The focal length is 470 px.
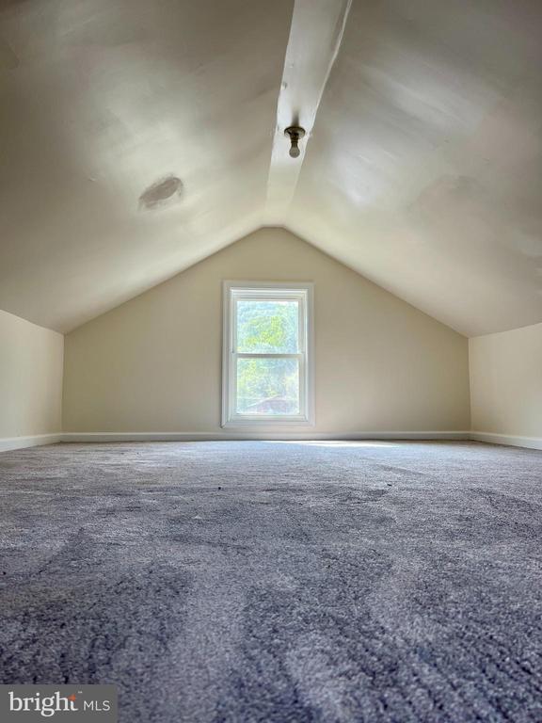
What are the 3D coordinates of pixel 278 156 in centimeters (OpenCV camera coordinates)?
(6, -154, 353)

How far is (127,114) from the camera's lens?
225 cm

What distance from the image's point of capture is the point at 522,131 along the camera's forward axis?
2.24 metres

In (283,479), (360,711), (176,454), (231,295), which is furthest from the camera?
(231,295)

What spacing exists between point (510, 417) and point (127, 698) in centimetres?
445

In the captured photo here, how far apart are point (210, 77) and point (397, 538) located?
7.42ft

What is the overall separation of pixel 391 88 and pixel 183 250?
242cm

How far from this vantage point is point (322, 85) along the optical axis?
2.66 meters

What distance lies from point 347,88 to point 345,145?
1.70 ft

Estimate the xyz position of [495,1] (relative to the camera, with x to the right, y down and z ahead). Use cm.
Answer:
(83, -133, 173)

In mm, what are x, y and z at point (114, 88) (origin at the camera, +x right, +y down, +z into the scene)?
(-681, -1184, 2043)

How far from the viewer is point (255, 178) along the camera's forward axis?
3.77 meters

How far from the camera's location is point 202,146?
9.52 feet

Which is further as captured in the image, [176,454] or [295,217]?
[295,217]

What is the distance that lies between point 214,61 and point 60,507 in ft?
6.76

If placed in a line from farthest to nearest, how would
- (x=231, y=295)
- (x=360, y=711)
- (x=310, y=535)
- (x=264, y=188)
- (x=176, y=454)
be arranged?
(x=231, y=295)
(x=264, y=188)
(x=176, y=454)
(x=310, y=535)
(x=360, y=711)

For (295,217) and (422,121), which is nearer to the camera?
(422,121)

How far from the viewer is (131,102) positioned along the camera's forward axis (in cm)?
219

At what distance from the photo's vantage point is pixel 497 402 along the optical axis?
14.8 feet

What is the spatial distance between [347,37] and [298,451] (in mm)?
2514

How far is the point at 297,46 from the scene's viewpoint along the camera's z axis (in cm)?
239

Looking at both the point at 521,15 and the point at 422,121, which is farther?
the point at 422,121

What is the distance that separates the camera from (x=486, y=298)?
4.00m
